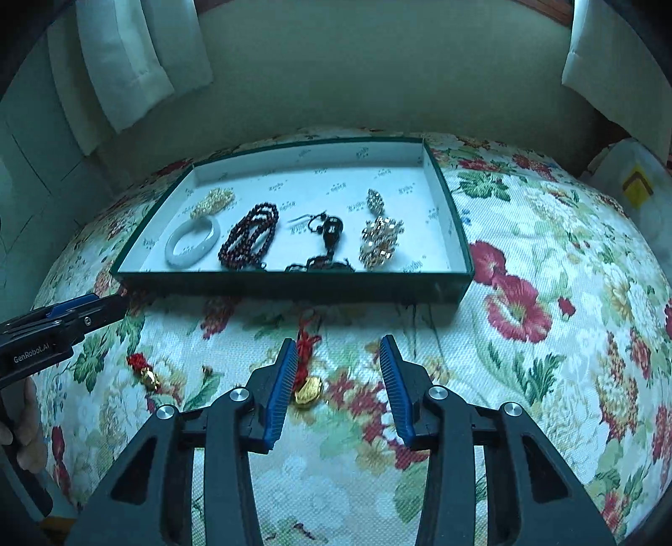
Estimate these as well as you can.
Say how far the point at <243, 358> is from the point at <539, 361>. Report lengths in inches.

8.3 in

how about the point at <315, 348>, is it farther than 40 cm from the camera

No

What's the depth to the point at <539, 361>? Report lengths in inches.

5.3 in

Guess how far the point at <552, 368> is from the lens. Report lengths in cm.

12.8 cm

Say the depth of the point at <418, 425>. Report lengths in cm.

6.1 cm

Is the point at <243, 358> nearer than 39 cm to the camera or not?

Yes

